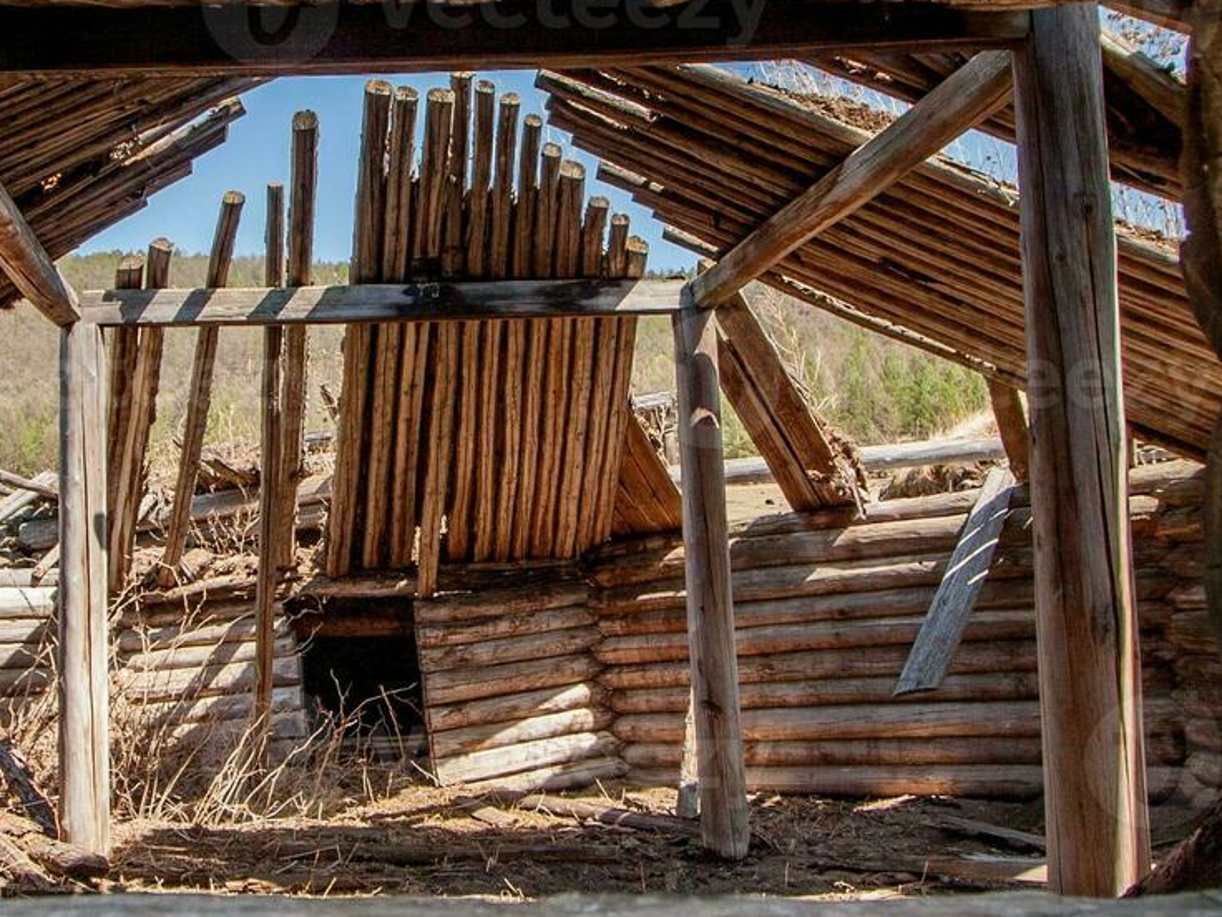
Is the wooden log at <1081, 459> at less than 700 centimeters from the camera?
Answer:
yes
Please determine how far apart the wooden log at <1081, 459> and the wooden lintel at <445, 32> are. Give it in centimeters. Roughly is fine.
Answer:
Approximately 148 centimeters.
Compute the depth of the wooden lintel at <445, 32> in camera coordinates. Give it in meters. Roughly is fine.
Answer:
The depth is 3.26 meters.
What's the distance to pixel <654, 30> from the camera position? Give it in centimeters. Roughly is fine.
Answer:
Somewhere near 327 centimeters.
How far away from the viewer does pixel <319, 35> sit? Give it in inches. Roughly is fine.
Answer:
About 126 inches.
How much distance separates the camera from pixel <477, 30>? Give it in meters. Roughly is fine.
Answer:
Depth: 3.24 meters.
